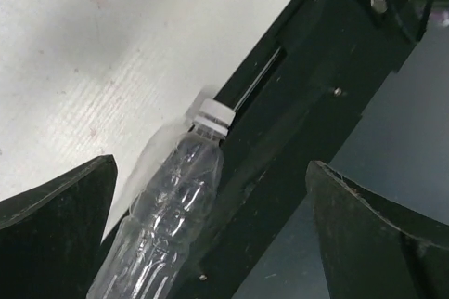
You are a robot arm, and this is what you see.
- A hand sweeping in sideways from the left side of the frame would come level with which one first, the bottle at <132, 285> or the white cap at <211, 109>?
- The bottle
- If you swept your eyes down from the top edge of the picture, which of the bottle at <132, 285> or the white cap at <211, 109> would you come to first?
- The white cap
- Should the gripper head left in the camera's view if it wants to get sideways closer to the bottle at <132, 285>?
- Yes
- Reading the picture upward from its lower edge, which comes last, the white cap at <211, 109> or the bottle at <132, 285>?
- The white cap
